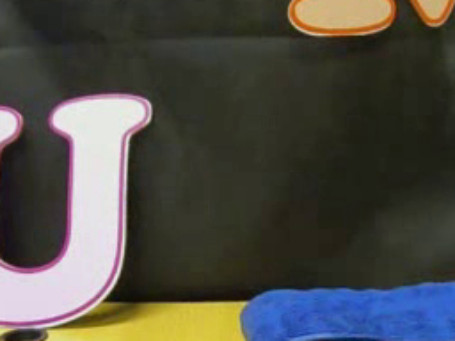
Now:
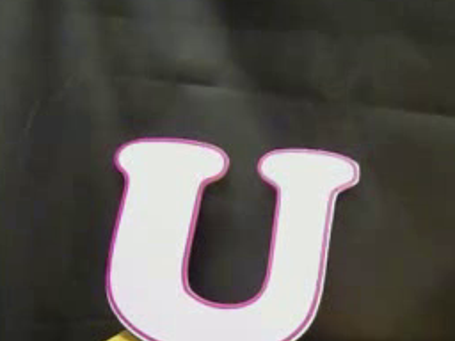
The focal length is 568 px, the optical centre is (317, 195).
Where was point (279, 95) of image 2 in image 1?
[65, 44]
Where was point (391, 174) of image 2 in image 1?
[184, 107]
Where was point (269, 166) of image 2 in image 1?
[61, 118]
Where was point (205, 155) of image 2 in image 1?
out of view
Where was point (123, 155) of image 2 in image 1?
out of view
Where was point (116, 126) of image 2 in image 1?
out of view
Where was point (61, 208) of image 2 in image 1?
out of view
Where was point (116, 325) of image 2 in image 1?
out of view
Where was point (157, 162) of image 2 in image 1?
out of view
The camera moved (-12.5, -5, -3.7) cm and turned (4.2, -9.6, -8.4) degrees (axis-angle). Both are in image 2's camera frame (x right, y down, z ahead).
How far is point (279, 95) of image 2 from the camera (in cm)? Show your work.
Match in image 1: (65, 44)
Lens distortion: too large to triangulate
Depth by eye ≈ 69.3 cm
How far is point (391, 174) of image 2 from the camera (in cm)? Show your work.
Match in image 1: (184, 107)
Lens distortion: too large to triangulate
Depth by eye ≈ 68.0 cm
